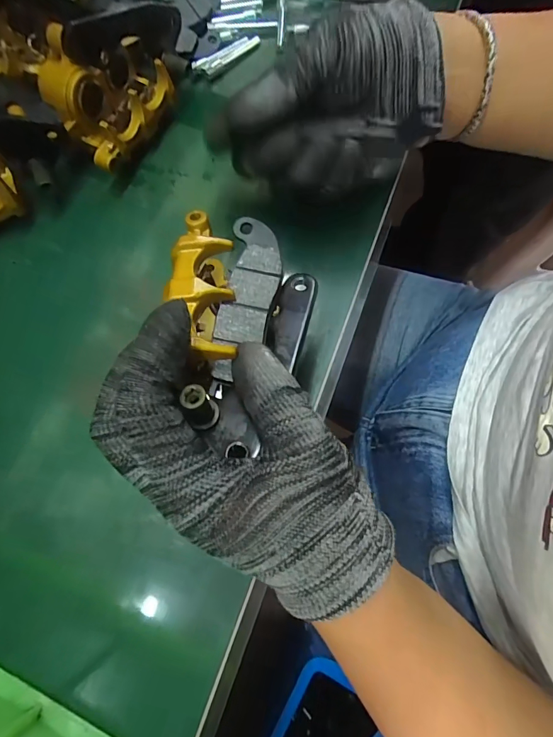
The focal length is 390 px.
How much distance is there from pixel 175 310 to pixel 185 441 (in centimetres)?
5.0

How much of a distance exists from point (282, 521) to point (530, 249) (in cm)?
99.5

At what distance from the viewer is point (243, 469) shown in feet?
0.506

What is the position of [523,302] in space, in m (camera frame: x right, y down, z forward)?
(0.196, -0.053, 0.313)

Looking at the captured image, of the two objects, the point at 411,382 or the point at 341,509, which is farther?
the point at 411,382

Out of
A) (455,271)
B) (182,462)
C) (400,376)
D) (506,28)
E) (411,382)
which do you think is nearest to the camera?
(182,462)

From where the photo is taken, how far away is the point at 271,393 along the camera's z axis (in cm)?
15.7

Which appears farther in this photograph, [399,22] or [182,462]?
[399,22]

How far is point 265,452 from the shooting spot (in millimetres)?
154

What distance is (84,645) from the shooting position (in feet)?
0.805

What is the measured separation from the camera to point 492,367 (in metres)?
0.285

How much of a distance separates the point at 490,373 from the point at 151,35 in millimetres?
341

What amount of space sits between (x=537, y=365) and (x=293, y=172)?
179mm

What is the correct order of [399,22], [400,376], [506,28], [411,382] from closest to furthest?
[399,22] → [506,28] → [411,382] → [400,376]

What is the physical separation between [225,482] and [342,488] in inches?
1.73

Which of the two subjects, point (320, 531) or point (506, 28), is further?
point (506, 28)

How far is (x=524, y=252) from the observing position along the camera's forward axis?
0.896 m

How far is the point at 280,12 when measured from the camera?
342mm

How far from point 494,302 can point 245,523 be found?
0.926 feet

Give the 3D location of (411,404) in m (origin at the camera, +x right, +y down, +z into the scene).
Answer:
(0.109, 0.029, 0.318)

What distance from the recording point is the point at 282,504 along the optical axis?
0.473ft

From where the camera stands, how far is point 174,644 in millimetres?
289

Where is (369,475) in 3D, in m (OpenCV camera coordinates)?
(0.090, 0.104, 0.382)
